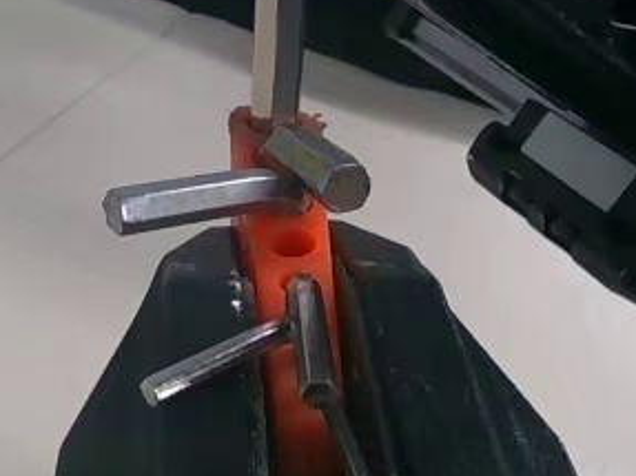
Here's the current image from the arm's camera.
Input: Give me the range from the camera to the surface at (508,145).
(A) 8.5 centimeters (B) 12.4 centimeters
Output: B
Input: Of the two, the surface at (632,85) and the surface at (187,359), which is closest to the camera?
(A) the surface at (632,85) (B) the surface at (187,359)
Output: B
Input: Compare the depth of the surface at (224,293) and the surface at (63,107); which is closer to the camera?
(A) the surface at (63,107) (B) the surface at (224,293)
Output: B
Input: camera to the hex key holder at (280,313) distance pls
(A) 7.8 centimeters (B) 3.6 centimeters
Output: A
Input: the depth at the surface at (377,328)?
(A) 7.5 centimeters (B) 14.3 centimeters (C) 3.9 centimeters (D) 2.0 centimeters
Output: A
Input: please estimate depth for the surface at (563,7)
(A) 8.5 centimeters (B) 5.0 centimeters
Output: A
Input: How far would I have to move to get from the surface at (224,293) to the surface at (377,328) in a straight line?
Output: 1.3 centimeters.
